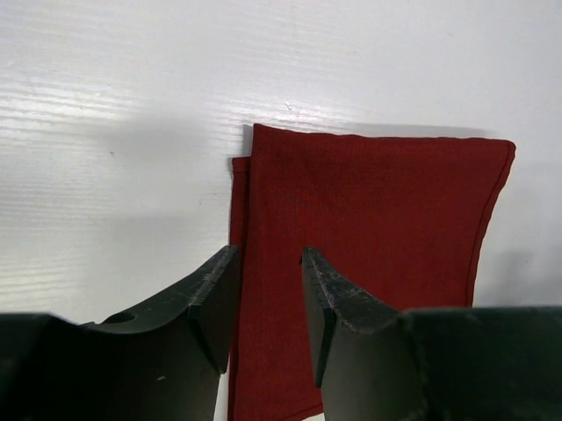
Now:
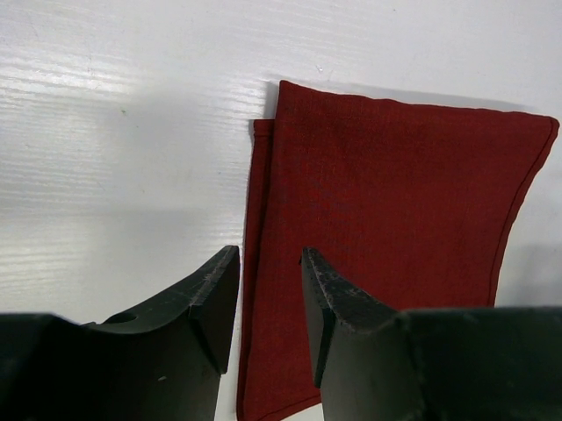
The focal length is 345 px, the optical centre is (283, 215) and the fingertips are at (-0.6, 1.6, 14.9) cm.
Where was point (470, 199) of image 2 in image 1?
[438, 218]
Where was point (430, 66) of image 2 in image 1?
[391, 100]
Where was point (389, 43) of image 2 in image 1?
[351, 81]
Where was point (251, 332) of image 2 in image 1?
[238, 351]
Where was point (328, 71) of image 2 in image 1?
[297, 108]
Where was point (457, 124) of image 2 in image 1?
[418, 153]
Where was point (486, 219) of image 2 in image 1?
[457, 236]
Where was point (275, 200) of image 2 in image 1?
[254, 229]
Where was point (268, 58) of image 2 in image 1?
[241, 99]
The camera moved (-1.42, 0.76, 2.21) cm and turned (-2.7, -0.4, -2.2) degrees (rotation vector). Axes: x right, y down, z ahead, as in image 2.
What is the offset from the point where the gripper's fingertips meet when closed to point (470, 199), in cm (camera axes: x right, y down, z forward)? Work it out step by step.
Same point in image 1: (438, 218)
Lens distortion: small
With the camera's turn undone = (438, 218) rotated by (2.7, 0.4, 2.2) degrees = (441, 208)
Disparity in x = 441 − 470 = -29 px
Pixels from centre = 441 − 283 = 158 px
Depth = (focal length × move right − pixels from centre × move ahead) ÷ disparity = (345 × (-1.42) − 158 × 2.21) ÷ (-29) = (-489.9 − 349.18) ÷ (-29) = -839.08 ÷ (-29) = 28.9 cm
Right of the camera = (x − centre x) × depth ÷ focal length = (470 − 283) × 28.9 ÷ 345 = 15.7 cm
Down from the camera = (y − centre y) × depth ÷ focal length = (199 − 215) × 28.9 ÷ 345 = -1.3 cm
From the fingertips = (right, down, depth) − fingertips = (15.7, -1.3, 28.9) − (-0.6, 1.6, 14.9) = (16.3, -2.9, 14.0) cm
Would closing now pinch that exact spot? no
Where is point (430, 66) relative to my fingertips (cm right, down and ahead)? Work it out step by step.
Same point in image 1: (391, 100)
Lens distortion: small
With the camera's turn undone = (391, 100) rotated by (2.7, 0.4, 2.2) degrees = (400, 86)
Disparity in x = 400 − 430 = -30 px
Pixels from centre = 400 − 283 = 117 px
Depth = (focal length × move right − pixels from centre × move ahead) ÷ disparity = (345 × (-1.42) − 117 × 2.21) ÷ (-30) = (-489.9 − 258.57) ÷ (-30) = -748.47 ÷ (-30) = 24.9 cm
Right of the camera ≈ 10.8 cm
Down from the camera ≈ -11.0 cm
From the fingertips = (right, down, depth) − fingertips = (10.8, -11.0, 24.9) − (-0.6, 1.6, 14.9) = (11.4, -12.6, 10.0) cm
Would closing now pinch that exact spot? no
